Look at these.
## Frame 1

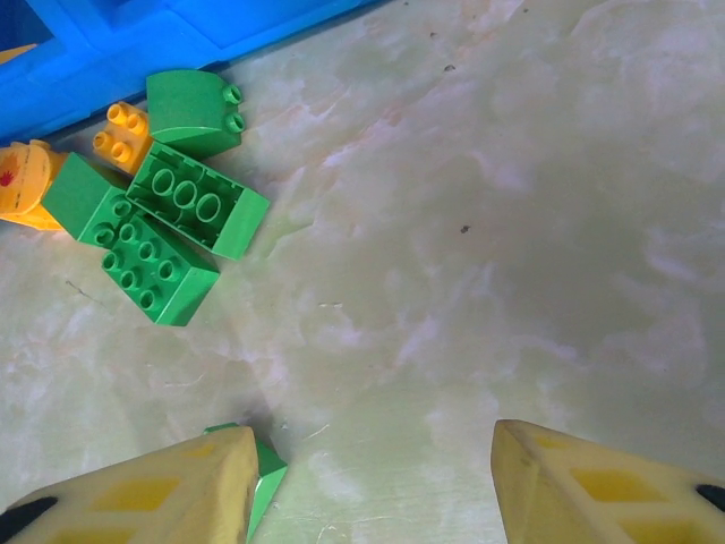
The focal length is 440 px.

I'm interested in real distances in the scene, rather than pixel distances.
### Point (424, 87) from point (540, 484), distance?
0.166 m.

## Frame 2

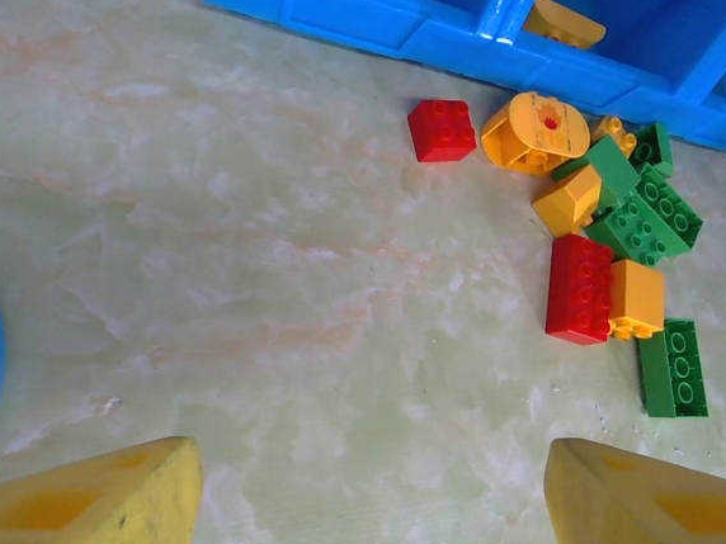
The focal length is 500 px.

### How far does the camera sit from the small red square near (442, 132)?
0.288 m.

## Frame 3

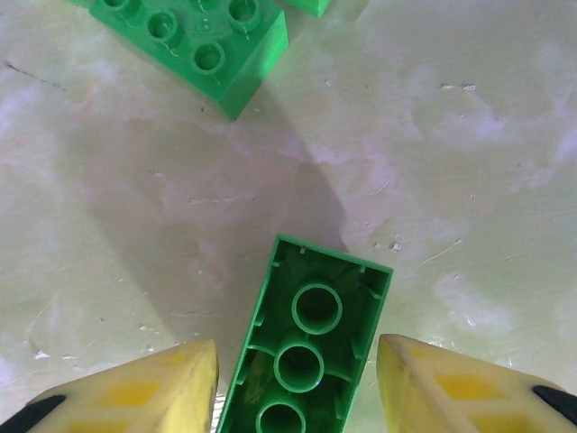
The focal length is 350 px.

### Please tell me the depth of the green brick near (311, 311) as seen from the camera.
0.094 m.

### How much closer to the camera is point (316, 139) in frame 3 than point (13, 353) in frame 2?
0.093 m.

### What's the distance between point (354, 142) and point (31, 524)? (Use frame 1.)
0.172 m.

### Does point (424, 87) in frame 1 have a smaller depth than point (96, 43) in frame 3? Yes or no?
No.

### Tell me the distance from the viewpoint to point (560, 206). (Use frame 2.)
0.313 m.

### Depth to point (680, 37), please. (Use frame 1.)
0.158 m.

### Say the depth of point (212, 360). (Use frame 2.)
0.235 m.

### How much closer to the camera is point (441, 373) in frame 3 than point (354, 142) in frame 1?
0.128 m.

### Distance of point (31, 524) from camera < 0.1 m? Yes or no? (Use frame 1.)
Yes.

